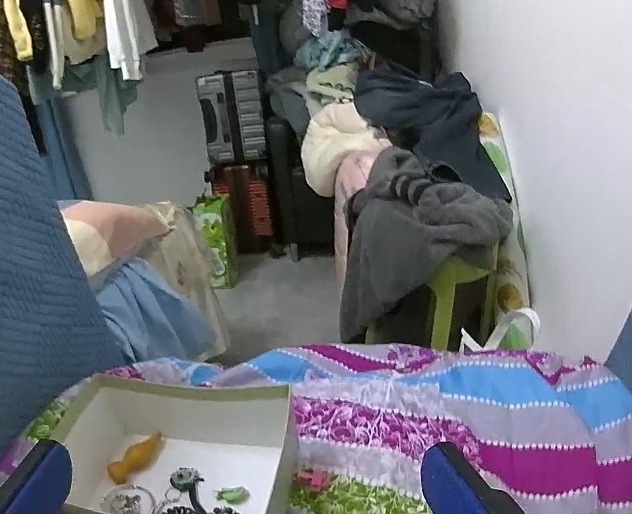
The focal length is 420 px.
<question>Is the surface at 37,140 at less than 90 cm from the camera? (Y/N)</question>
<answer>N.</answer>
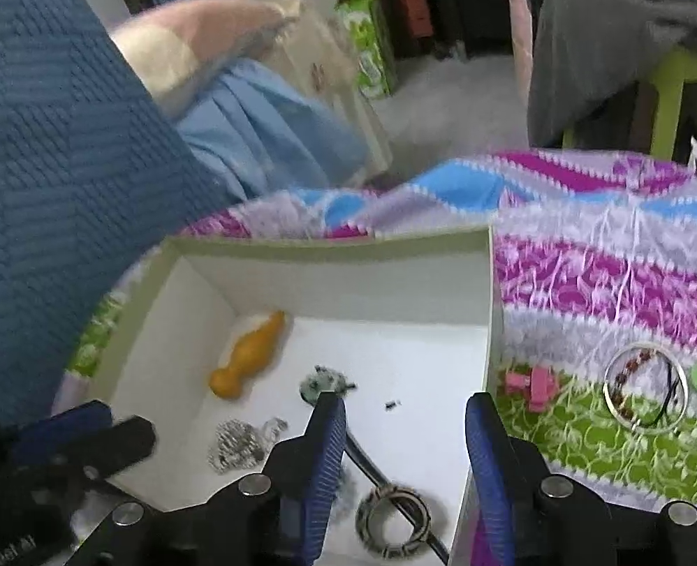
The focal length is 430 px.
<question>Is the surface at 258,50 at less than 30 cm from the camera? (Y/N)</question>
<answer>N.</answer>
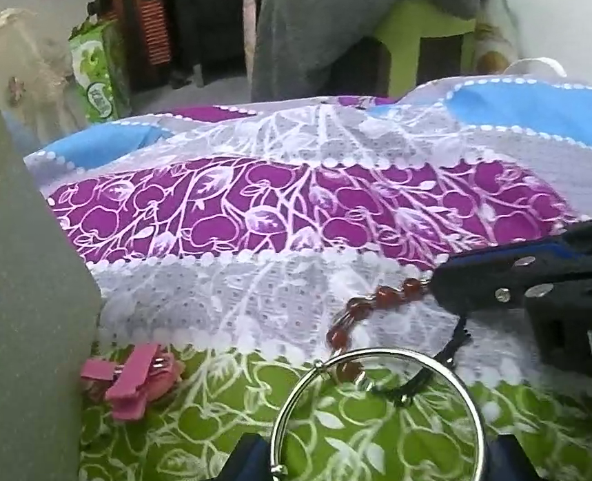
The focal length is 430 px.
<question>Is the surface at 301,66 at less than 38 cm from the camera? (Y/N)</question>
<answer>N.</answer>
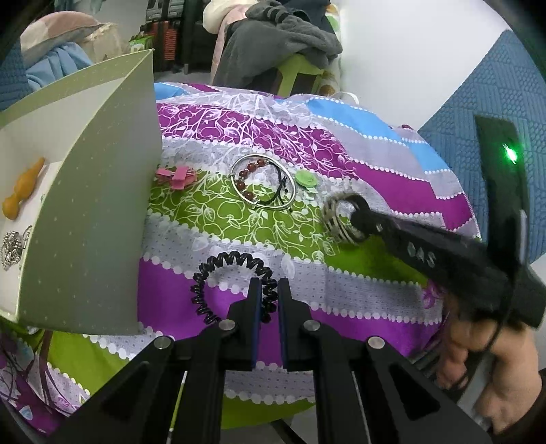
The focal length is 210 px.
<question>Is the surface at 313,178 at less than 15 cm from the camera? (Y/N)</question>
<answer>N.</answer>
